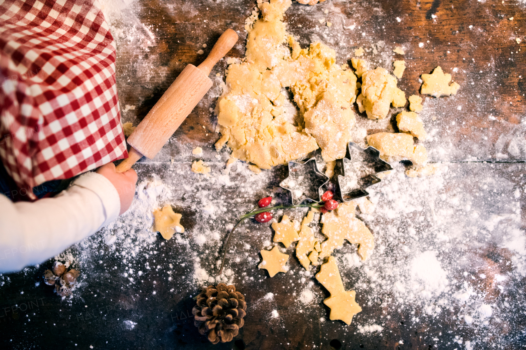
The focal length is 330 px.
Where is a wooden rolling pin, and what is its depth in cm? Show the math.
Position in the image: (175, 104)
Opposite edges: (120, 172), (235, 32)
Apparent size = sqrt((235 - 120)^2 + (172 - 32)^2) = 181 px
Real size: about 21.3 cm
Distance = focal length * real size / apparent size = 330 * 21.3 / 181 = 38.8 cm
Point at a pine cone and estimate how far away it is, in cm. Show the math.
Position in the image: (220, 312)
Opposite edges: (215, 343), (223, 283)
Apparent size = sqrt((223 - 215)^2 + (343 - 283)^2) = 61 px
Real size: about 7.3 cm
Distance = focal length * real size / apparent size = 330 * 7.3 / 61 = 39.5 cm
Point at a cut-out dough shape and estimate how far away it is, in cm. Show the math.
Position in the image: (337, 293)
Opposite edges: (325, 263), (349, 323)
Apparent size = sqrt((349 - 325)^2 + (323 - 263)^2) = 65 px
Real size: about 8.6 cm
Distance = focal length * real size / apparent size = 330 * 8.6 / 65 = 43.7 cm
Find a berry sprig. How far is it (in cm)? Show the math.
Position in the image: (268, 216)
Opposite edges: (227, 237), (333, 194)
Apparent size = sqrt((333 - 227)^2 + (237 - 194)^2) = 114 px
Real size: about 14.7 cm
Distance = focal length * real size / apparent size = 330 * 14.7 / 114 = 42.6 cm
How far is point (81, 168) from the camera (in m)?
0.354
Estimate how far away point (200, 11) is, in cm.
43.1
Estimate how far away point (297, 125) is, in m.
0.429
